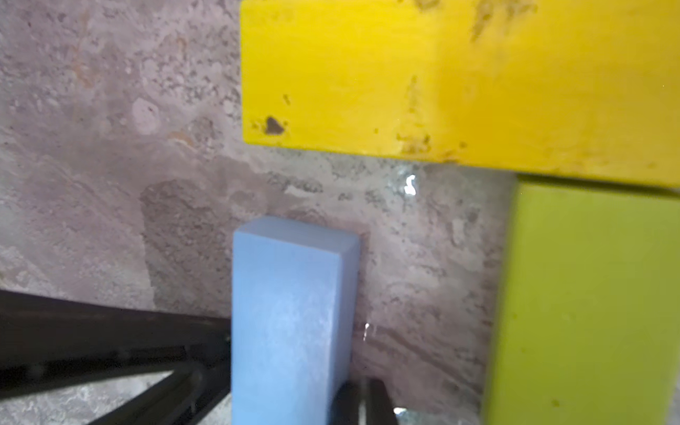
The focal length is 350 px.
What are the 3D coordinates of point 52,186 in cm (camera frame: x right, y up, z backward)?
(-9.9, 0.9, -12.8)

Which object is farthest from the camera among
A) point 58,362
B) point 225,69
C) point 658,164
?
point 225,69

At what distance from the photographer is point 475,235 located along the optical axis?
0.265 feet

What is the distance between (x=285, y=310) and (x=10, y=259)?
0.13m

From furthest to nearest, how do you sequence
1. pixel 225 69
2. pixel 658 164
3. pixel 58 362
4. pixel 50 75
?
pixel 50 75, pixel 225 69, pixel 58 362, pixel 658 164

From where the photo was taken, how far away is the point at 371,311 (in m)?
0.10

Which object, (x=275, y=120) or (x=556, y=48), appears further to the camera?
(x=275, y=120)

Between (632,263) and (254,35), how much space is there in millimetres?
82

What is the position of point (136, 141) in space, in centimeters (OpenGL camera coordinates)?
(-6.2, 2.0, -11.1)

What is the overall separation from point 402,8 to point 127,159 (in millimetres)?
94

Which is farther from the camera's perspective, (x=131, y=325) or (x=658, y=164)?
(x=131, y=325)

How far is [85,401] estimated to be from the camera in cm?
14.8

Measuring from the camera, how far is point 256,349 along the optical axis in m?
0.09

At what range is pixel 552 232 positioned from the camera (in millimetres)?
62

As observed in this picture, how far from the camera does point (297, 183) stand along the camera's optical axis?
0.309ft

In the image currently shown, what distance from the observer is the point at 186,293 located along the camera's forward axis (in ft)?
0.38

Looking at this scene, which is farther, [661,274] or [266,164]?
[266,164]

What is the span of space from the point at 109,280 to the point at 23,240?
0.04 metres

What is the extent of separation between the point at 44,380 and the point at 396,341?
2.96 inches

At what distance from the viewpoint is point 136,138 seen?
4.34 inches

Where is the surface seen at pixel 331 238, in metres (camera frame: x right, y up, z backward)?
(-0.002, -0.006, -0.085)

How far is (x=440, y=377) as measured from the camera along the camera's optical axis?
9.2 centimetres
